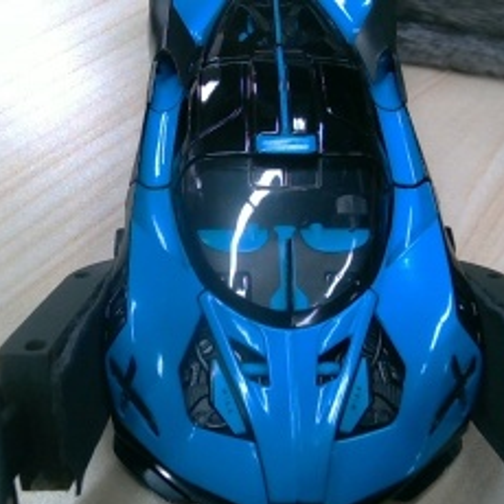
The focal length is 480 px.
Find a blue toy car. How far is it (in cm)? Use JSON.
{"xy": [294, 358], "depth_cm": 7.2}
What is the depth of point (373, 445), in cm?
6.9
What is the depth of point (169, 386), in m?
0.073
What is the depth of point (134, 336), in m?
0.075
